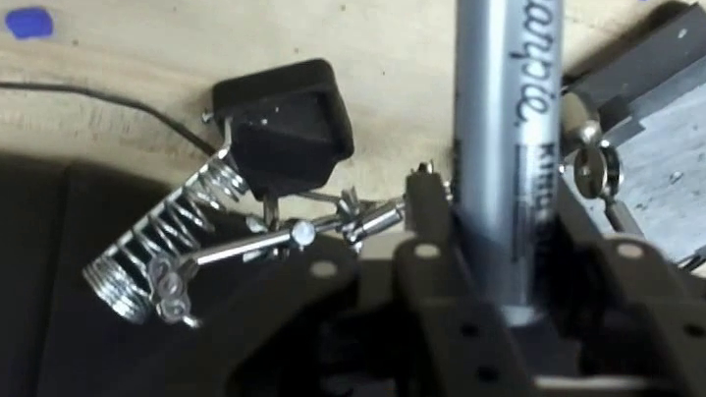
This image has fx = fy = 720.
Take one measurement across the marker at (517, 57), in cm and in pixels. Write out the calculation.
True size: about 2.0 cm
Edge pixels: (456, 56), (561, 59)
Apparent size = sqrt((561 - 456)^2 + (59 - 56)^2) = 105 px
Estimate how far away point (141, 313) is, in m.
0.280
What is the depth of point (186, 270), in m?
0.257
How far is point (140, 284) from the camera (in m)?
0.280
